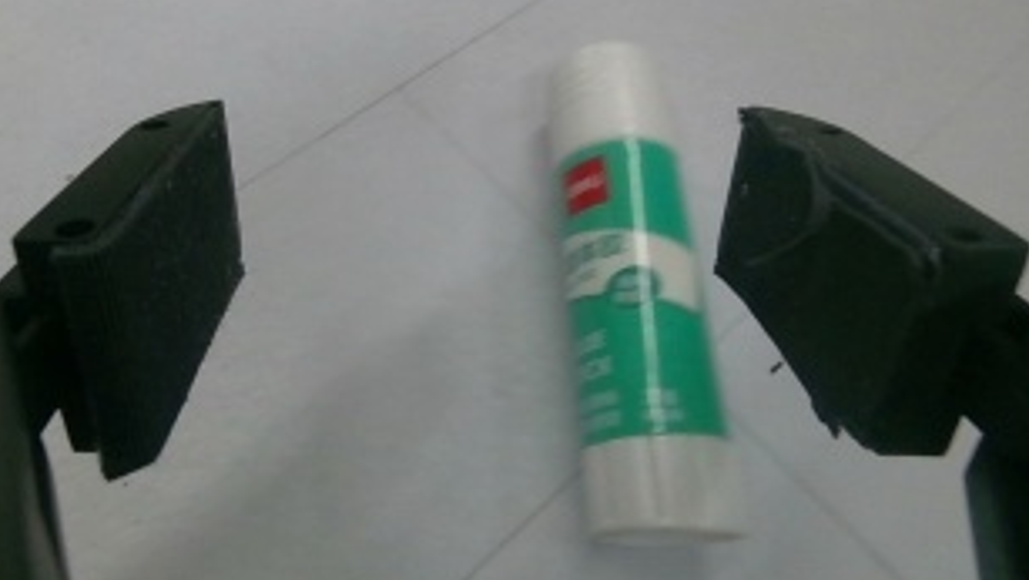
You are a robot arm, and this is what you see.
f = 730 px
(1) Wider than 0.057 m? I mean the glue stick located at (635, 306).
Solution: Nope
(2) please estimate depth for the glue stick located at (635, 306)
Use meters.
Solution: 0.126 m, roughly.
